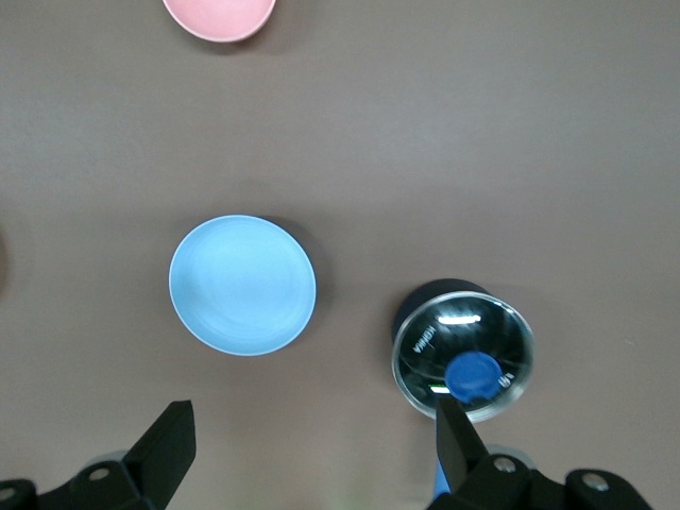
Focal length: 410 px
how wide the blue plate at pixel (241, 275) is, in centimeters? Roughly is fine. approximately 20 cm
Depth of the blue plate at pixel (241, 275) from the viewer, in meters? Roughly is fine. approximately 0.58 m
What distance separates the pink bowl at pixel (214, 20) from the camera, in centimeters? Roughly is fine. approximately 48 cm
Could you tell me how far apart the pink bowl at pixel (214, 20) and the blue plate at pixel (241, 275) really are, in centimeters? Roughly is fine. approximately 32 cm
